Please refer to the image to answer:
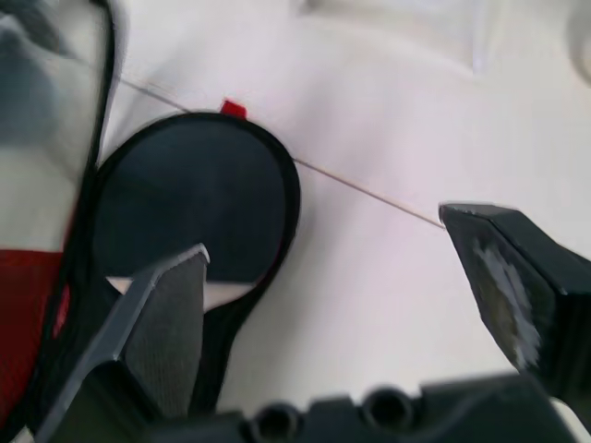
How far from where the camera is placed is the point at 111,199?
282mm

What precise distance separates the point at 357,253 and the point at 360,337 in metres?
0.067

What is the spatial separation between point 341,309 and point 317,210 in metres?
0.085

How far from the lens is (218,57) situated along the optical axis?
1.214 feet

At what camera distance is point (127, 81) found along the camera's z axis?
0.340 meters

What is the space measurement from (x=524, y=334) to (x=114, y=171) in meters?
0.301

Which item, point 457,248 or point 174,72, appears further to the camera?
point 174,72

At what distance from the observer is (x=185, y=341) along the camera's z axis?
84mm

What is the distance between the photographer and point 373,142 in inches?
13.76

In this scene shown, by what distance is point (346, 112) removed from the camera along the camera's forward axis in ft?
1.184

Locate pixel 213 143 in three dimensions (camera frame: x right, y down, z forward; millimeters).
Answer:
(-68, -68, 320)

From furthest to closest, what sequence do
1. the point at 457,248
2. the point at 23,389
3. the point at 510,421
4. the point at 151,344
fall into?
the point at 23,389, the point at 457,248, the point at 151,344, the point at 510,421

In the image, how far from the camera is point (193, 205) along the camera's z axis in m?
0.291

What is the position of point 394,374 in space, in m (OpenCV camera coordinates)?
(0.076, 0.112, 0.264)

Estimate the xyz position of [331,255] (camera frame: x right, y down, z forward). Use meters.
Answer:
(0.033, 0.028, 0.296)

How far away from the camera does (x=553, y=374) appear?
6.3 centimetres

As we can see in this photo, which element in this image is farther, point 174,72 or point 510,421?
point 174,72

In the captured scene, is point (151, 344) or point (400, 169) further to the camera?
point (400, 169)

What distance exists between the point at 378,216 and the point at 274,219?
0.092 meters

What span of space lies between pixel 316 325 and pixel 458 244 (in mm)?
193

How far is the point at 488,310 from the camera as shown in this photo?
3.22 inches

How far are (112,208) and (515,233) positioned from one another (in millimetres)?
276

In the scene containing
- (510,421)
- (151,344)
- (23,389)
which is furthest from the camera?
(23,389)
